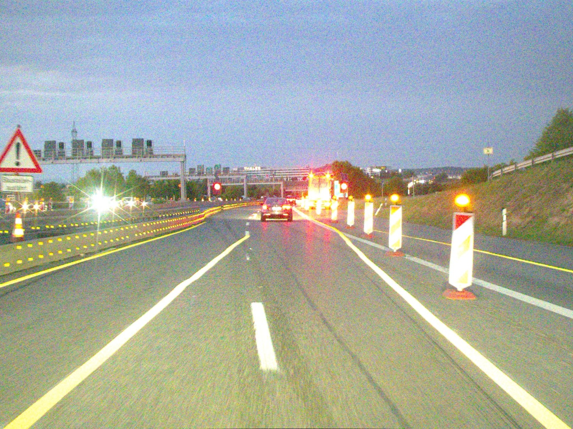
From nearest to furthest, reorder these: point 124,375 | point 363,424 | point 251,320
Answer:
point 363,424
point 124,375
point 251,320

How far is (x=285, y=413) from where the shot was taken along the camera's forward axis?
842 cm

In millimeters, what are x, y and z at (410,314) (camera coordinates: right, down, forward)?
(1564, 1247, 15433)

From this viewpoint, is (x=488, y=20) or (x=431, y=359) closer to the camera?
(x=431, y=359)

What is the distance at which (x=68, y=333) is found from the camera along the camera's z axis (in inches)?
515

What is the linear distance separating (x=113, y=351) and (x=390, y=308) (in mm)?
5444

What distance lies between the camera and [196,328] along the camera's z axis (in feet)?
45.0

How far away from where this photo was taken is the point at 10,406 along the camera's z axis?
869cm

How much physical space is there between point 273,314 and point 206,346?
3.33 m

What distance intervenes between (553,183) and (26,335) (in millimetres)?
46006

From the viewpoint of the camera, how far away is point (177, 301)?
1692 centimetres

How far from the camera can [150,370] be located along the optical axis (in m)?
10.5

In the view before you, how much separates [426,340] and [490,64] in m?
6.59

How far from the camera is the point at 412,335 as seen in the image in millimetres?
13077

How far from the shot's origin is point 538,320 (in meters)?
14.9

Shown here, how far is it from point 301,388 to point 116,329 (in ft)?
14.5

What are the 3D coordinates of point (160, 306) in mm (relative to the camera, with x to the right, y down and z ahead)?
(-1676, 1218, 16313)

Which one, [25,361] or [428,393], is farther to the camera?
[25,361]

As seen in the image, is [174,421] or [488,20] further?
[488,20]

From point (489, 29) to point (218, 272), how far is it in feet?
25.5

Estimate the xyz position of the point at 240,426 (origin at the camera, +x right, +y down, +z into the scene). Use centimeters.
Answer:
(-30, 138, 801)

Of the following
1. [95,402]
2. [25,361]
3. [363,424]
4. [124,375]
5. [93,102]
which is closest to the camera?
[363,424]

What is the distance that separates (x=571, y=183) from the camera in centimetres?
5267
